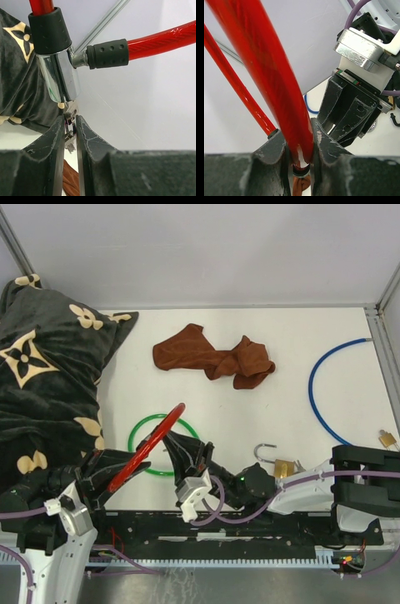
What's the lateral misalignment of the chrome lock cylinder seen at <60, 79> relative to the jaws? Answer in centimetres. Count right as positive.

-0.6

